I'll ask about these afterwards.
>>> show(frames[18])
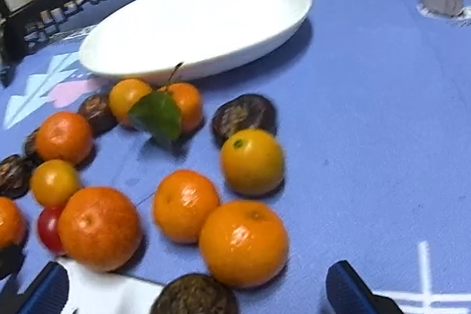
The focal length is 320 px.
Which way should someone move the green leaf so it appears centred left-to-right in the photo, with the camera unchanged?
right
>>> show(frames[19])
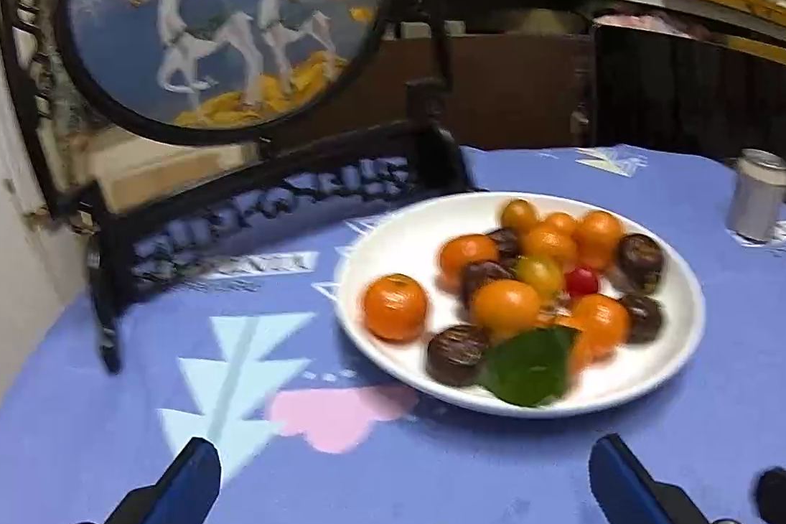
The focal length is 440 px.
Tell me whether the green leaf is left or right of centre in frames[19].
right
